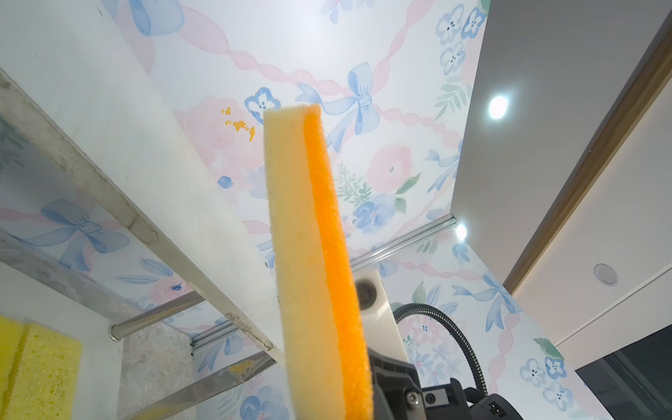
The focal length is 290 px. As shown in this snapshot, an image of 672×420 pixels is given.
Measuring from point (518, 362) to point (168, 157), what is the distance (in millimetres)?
889

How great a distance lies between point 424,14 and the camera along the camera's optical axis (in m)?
0.556

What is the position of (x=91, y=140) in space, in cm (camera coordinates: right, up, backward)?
(-13.9, 3.6, -17.4)

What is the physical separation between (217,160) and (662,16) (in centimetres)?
170.9

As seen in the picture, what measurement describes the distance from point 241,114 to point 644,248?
2049mm

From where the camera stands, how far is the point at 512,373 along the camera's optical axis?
0.718 m

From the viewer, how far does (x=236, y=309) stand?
0.975ft

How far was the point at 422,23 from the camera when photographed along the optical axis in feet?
1.853

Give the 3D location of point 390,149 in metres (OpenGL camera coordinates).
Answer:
(0.137, 0.138, -0.734)

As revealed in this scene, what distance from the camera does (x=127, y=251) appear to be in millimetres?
622

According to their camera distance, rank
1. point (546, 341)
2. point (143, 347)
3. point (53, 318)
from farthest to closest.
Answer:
point (546, 341) → point (143, 347) → point (53, 318)

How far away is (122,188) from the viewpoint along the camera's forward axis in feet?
0.604

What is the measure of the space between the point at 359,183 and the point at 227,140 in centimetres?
34.0

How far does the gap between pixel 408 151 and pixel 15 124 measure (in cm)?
71.2

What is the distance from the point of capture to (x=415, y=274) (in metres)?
0.948

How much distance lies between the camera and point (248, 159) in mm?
601

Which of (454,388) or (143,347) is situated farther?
(143,347)

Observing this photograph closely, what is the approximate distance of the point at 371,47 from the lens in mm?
555

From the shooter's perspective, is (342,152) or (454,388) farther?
(342,152)

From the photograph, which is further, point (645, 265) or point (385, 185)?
point (645, 265)

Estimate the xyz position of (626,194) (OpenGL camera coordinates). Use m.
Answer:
(1.514, 0.072, -1.483)

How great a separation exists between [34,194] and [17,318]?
21.1cm

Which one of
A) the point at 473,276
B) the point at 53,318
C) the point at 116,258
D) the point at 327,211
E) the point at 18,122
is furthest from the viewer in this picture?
the point at 473,276
